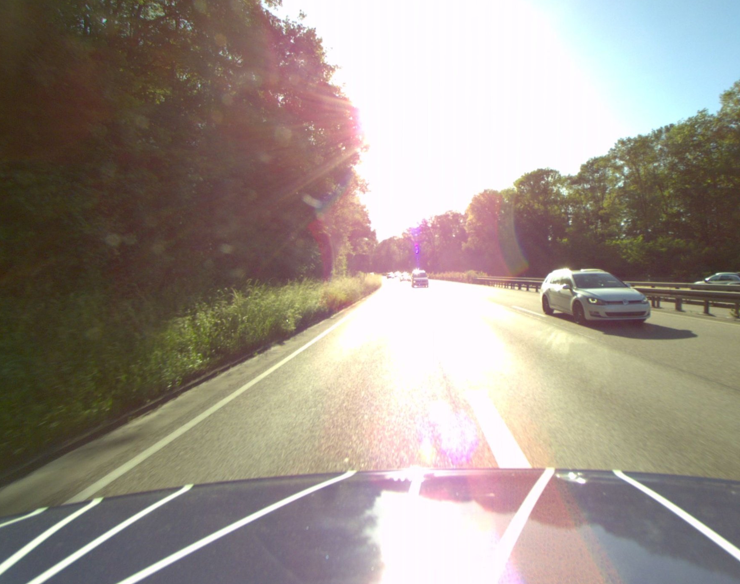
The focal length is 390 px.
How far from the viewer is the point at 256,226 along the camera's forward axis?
17.0 m

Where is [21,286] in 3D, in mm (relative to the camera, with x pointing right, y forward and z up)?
(-5962, 7610, 112)

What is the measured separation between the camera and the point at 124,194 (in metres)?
9.72

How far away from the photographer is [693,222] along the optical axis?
183 ft

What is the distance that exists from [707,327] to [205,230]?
14.9 meters

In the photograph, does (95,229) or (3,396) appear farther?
(95,229)

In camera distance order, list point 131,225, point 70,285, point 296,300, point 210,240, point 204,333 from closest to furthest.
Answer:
point 204,333 → point 70,285 → point 131,225 → point 296,300 → point 210,240

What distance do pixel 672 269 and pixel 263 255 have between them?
5483cm

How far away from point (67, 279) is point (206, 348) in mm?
3642

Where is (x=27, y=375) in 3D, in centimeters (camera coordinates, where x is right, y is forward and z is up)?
(-324, 423, -79)

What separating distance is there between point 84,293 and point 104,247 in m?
1.13

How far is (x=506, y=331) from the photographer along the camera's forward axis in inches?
398

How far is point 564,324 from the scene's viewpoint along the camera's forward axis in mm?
10592

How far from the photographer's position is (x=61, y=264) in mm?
8367

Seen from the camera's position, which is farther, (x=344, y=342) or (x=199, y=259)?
(x=199, y=259)

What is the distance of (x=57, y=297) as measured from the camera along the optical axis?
8314mm

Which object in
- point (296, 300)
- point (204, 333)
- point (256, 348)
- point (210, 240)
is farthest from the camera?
point (210, 240)

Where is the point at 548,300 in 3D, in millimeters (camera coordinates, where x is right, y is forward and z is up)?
(5919, 12047, -289)

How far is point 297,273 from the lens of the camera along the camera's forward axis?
21.3 m

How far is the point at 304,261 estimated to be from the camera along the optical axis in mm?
24653

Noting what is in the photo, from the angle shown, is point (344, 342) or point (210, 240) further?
point (210, 240)

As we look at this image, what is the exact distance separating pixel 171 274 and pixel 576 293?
12.0 meters

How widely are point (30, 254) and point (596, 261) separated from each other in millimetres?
68558
